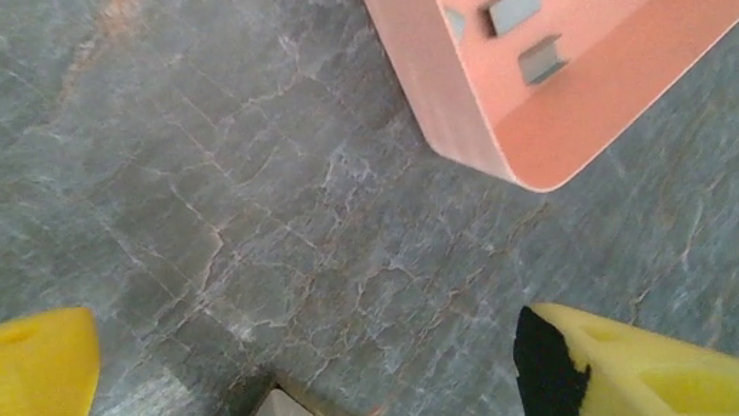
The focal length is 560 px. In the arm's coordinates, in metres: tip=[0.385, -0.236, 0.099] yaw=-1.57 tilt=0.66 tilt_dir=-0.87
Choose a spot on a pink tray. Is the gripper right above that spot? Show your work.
Pink tray: pixel (419, 87)
Going straight down, the gripper lands at: (165, 234)
Error right in the picture ≈ 0.083 m
Error up in the picture ≈ 0.043 m
Picture right, in the arm's axes = (cos(yaw), sin(yaw)) = (cos(-1.57), sin(-1.57)) = (0.001, -1.000)
Picture up, in the arm's axes = (-sin(yaw), cos(yaw)) = (1.000, 0.001)
Move = error right × picture right + error up × picture up = 0.083 × (0.001, -1.000) + 0.043 × (1.000, 0.001) = (0.043, -0.083) m
Target = tip + move = (0.385, -0.236) + (0.043, -0.083) = (0.428, -0.319) m
Distance to move = √(0.043² + (-0.083)²) = 0.093 m
Lined up (within 0.02 m)? 0.093 ≥ 0.02, so no
